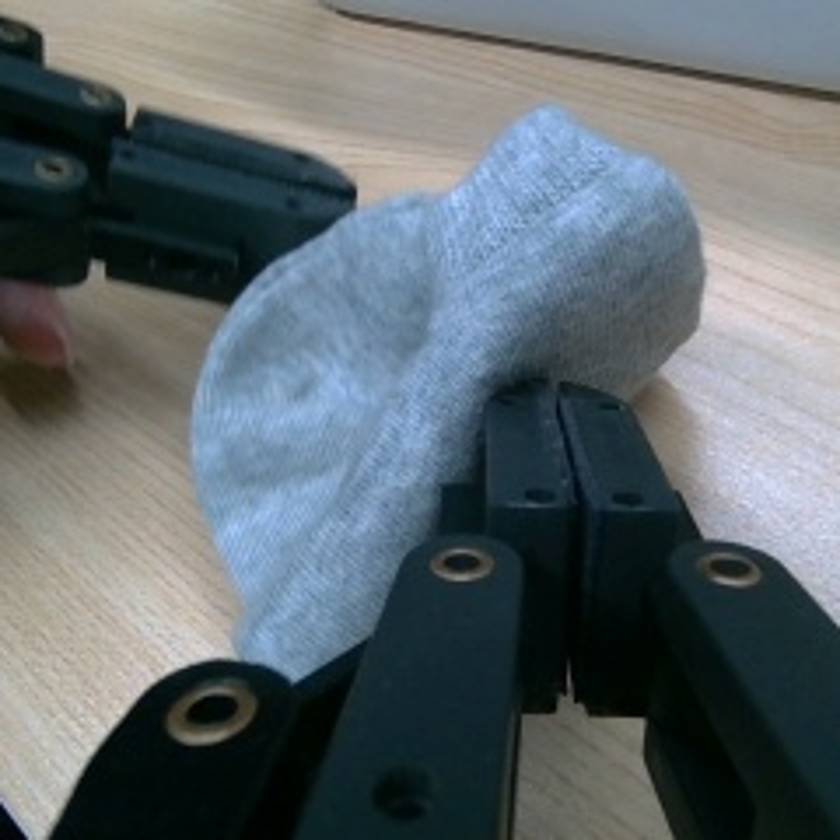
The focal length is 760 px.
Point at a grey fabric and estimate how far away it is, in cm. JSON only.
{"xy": [491, 285], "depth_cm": 8.4}
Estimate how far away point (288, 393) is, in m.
0.10
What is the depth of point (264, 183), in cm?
12.4
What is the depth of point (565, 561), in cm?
7.4
